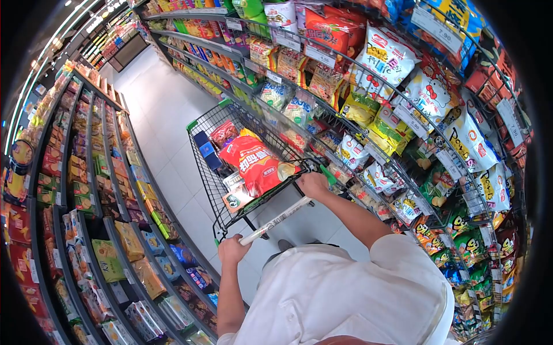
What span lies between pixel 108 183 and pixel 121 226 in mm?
437

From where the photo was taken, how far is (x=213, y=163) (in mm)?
1020

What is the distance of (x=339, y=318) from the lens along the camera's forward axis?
0.170 m

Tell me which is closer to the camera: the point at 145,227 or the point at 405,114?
the point at 405,114

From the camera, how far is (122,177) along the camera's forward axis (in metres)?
1.285

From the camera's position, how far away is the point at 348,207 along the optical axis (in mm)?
453

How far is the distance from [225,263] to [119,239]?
0.833 metres

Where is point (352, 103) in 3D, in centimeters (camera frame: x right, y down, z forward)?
(33.5, -31.1, 59.4)

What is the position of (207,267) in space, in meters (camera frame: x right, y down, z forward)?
(-0.536, 0.765, 1.389)

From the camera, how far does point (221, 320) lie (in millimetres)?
359

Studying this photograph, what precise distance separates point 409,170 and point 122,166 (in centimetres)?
239.1

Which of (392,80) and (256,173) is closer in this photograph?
(392,80)

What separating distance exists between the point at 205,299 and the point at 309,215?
1.076 meters

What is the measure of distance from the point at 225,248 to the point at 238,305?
8.77 inches

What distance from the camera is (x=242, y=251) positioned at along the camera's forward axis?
603 mm

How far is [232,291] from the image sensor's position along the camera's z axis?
0.468 m

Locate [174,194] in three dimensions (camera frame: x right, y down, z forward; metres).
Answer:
(-1.027, 0.138, 1.759)

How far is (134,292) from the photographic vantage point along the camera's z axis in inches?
23.76

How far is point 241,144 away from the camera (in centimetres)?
94.4

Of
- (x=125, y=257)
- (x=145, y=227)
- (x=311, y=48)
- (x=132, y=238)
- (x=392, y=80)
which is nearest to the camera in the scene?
(x=392, y=80)

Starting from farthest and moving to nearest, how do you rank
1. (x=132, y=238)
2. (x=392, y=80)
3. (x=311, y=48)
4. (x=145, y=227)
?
(x=145, y=227) → (x=132, y=238) → (x=311, y=48) → (x=392, y=80)

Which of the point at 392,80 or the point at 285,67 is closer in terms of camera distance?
the point at 392,80

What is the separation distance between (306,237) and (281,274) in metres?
1.137
